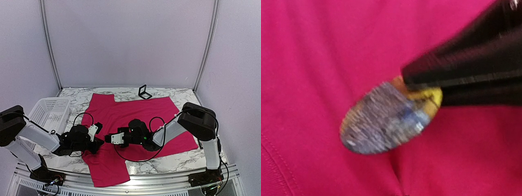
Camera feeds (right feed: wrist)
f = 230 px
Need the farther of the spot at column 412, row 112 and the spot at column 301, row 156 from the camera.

the spot at column 301, row 156

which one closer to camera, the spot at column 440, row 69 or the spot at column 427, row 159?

the spot at column 440, row 69

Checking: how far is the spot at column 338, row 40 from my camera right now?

14.1 cm

